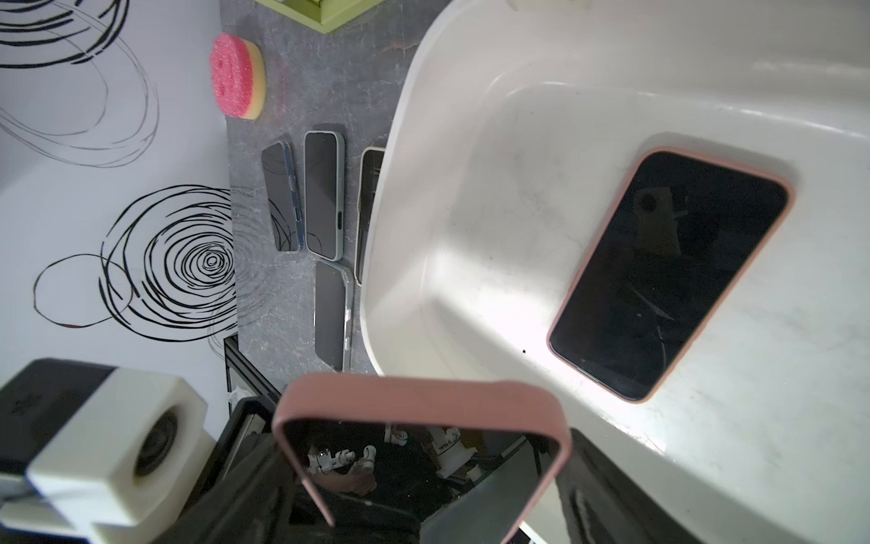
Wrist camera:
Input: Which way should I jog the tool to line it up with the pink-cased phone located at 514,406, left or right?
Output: right
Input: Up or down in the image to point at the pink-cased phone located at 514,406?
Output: up
